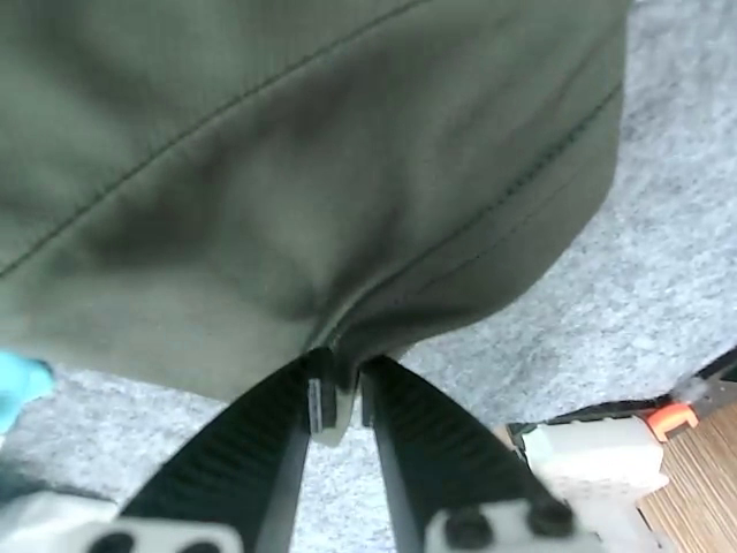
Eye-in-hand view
pixel column 713, row 16 depth (from camera): 4.2 in
distance between pixel column 305, row 221 and pixel column 415, row 346: 2.5 in
pixel column 305, row 221 camera depth: 4.4 in
pixel column 53, row 520 to pixel column 100, row 377 straight line: 2.2 in
